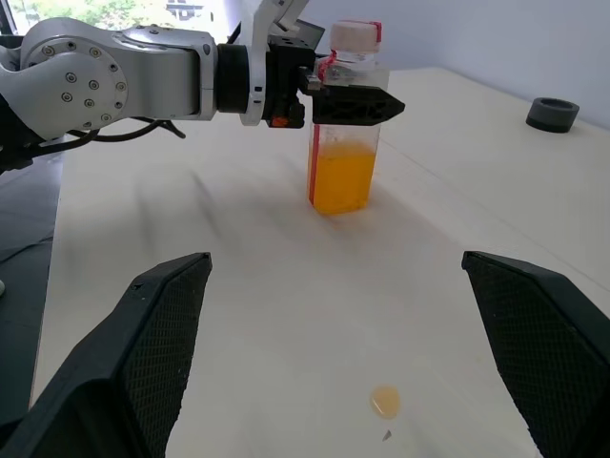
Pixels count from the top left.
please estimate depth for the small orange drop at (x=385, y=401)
20.1 cm

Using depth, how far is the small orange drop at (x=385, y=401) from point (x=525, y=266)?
14.5 cm

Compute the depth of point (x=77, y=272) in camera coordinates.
27.2 cm

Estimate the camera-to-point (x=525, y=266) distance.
8.3 cm

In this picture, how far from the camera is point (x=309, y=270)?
28.4 cm

